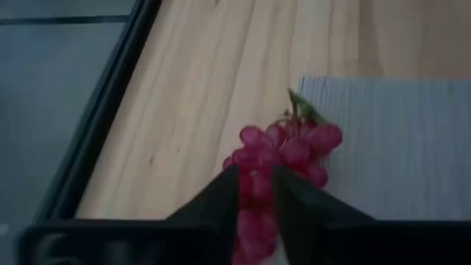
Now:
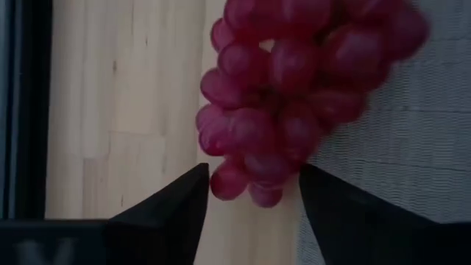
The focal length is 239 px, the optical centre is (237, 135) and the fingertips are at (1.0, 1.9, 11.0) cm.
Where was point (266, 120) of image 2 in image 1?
[252, 216]
